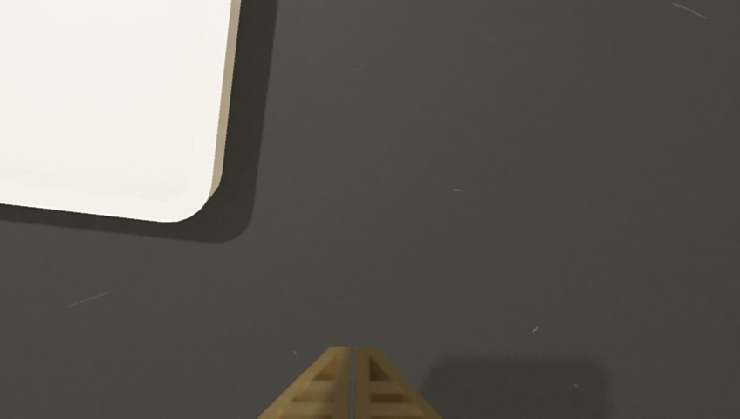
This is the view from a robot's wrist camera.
Prompt: Quick one: depth of the tray @ <115, 104>? In millimeters, please. Format: JSON
Response: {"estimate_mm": 213}

Prompt: Need depth of pixel <262, 22> from the camera. In millimeters, please. Format: JSON
Response: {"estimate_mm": 219}

Prompt: Identify whichever of pixel <95, 86> and pixel <503, 126> lies farther from the camera. Format: JSON
Response: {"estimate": "pixel <503, 126>"}

